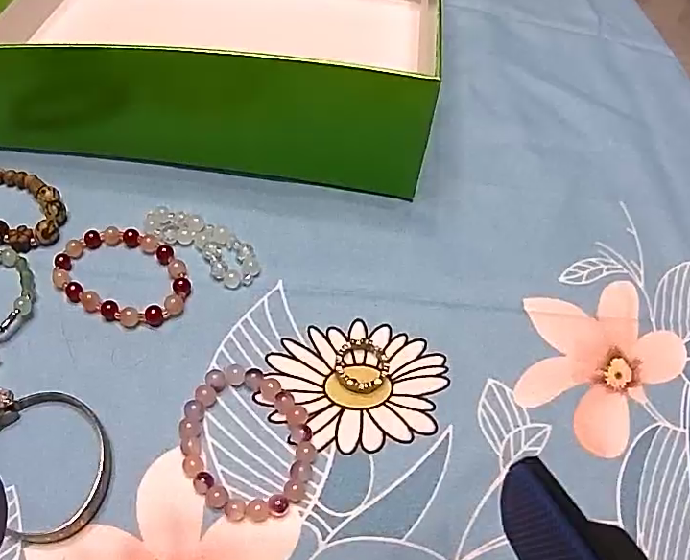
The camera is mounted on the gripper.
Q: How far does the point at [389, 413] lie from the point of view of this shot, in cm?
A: Roughly 22.7 centimeters
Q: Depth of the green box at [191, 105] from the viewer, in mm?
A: Roughly 253 millimeters
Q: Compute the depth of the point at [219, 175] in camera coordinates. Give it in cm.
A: Roughly 28.8 centimeters
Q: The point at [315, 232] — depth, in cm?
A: Roughly 27.3 centimeters
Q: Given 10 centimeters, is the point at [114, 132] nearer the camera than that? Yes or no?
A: No
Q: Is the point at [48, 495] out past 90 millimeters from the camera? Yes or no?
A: Yes
